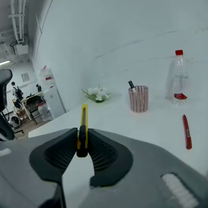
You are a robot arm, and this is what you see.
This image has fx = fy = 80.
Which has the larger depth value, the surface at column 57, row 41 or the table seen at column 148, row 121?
The surface at column 57, row 41
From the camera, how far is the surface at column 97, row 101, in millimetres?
533 millimetres
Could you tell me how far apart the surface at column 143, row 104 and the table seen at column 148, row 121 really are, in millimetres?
73 millimetres
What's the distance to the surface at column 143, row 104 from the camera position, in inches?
12.5 inches
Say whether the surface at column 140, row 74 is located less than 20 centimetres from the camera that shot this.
No
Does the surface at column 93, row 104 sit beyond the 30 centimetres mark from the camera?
Yes
